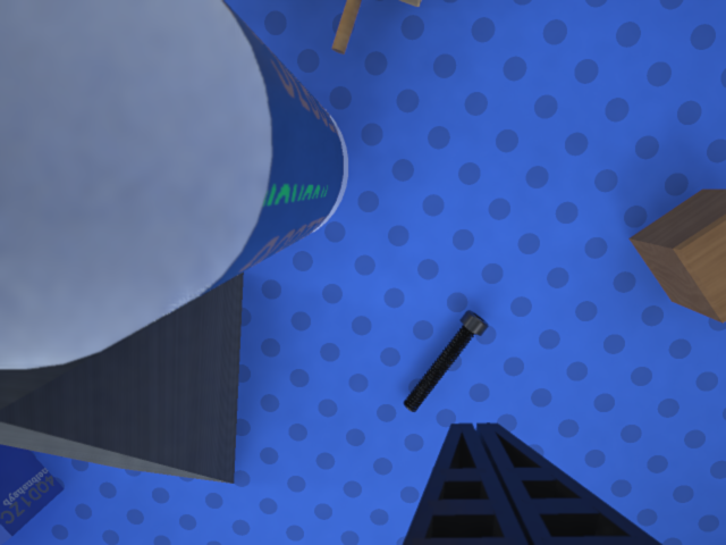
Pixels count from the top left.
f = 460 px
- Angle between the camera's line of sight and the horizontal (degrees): 78 degrees
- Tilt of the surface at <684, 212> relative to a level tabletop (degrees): 90 degrees
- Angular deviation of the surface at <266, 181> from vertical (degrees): 1 degree
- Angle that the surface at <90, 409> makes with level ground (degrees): 90 degrees
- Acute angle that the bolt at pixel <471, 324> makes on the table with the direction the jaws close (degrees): 55 degrees
